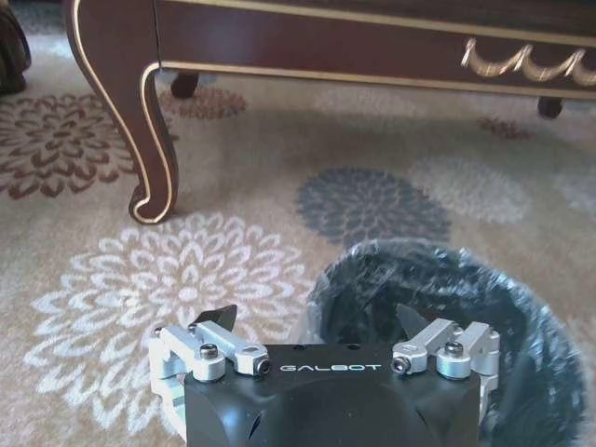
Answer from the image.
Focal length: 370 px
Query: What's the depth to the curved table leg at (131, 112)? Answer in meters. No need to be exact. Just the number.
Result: 0.59
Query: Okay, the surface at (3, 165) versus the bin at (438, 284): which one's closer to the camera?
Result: bin at (438, 284)
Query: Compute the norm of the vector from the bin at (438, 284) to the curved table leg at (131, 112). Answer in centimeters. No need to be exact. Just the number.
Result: 53
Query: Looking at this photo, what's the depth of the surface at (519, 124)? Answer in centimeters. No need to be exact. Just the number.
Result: 147
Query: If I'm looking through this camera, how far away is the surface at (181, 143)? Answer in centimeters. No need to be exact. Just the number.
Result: 101
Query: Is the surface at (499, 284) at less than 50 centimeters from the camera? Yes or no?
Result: Yes
